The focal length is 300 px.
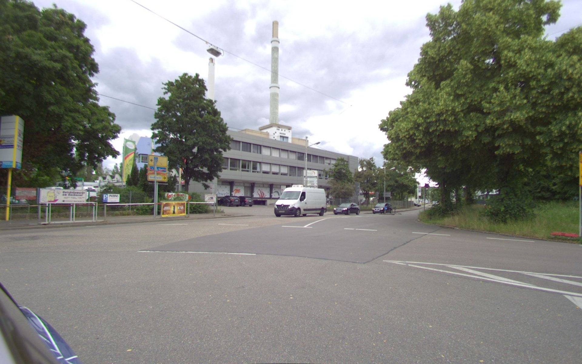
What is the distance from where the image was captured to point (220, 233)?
1142 centimetres

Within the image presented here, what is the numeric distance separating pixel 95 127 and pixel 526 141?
22.8 m

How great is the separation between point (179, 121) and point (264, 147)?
110ft

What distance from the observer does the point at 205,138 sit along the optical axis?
936 inches

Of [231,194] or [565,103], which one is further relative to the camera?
[231,194]

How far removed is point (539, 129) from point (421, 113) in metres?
5.08

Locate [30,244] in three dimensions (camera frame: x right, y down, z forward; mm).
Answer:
(-7143, 1712, 8440)

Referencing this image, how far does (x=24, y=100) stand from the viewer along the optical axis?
15029mm

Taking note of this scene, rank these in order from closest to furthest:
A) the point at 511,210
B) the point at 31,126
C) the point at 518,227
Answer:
the point at 518,227 < the point at 511,210 < the point at 31,126

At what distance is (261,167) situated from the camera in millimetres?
56482

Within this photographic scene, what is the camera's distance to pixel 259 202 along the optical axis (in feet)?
195

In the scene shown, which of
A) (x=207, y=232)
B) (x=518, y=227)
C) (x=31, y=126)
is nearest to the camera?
(x=207, y=232)

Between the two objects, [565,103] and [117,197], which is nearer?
[565,103]

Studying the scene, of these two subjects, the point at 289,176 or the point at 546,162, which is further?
the point at 289,176

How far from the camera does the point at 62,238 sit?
9521 mm

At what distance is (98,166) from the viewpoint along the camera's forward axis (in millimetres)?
21380

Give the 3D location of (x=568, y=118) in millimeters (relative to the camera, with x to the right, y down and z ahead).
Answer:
(11590, -2488, 12421)

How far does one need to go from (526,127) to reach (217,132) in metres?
19.9

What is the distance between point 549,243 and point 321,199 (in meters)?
17.2

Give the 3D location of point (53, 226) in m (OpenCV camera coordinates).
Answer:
(-10.48, 1.99, 13.62)

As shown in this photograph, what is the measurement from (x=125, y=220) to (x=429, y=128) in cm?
1740

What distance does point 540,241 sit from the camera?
38.5 ft

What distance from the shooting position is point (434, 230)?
15.2 meters
